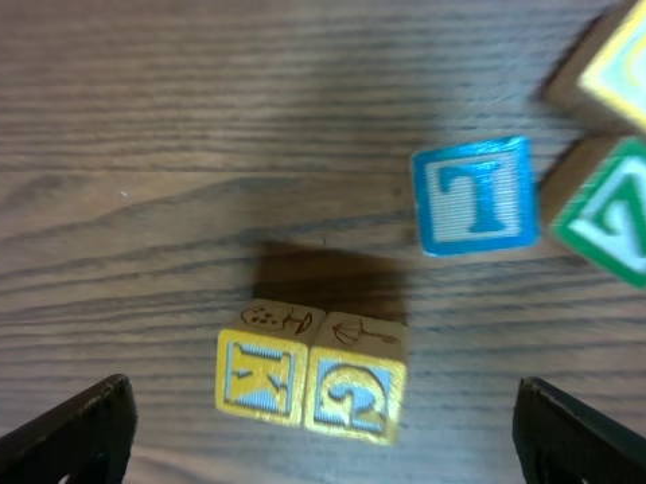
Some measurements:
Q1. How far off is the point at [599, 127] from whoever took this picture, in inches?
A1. 4.9 in

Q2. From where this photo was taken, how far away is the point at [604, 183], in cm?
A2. 11.0 cm

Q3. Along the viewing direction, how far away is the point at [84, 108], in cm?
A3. 16.5 cm

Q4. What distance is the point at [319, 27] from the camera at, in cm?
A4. 14.4 cm

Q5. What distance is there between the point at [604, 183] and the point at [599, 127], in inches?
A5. 0.9 in

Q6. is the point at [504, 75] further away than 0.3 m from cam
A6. No

